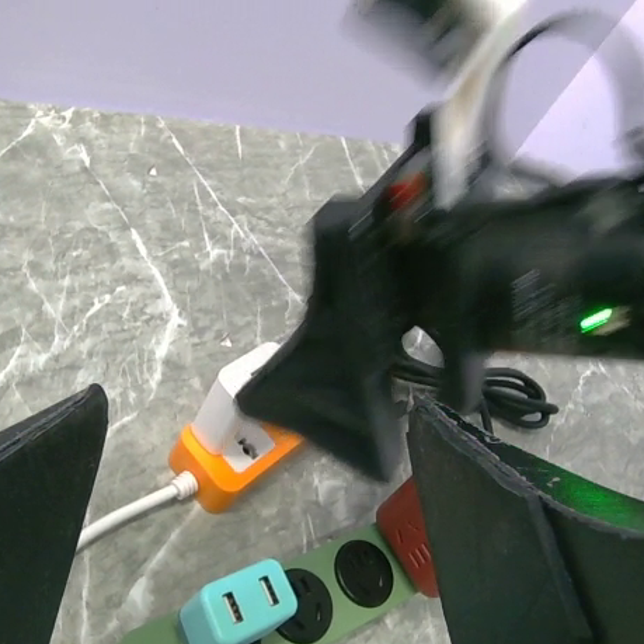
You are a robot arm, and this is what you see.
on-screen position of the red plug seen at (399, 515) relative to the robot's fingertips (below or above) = below
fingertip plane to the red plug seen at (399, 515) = 3.8 cm
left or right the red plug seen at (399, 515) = right
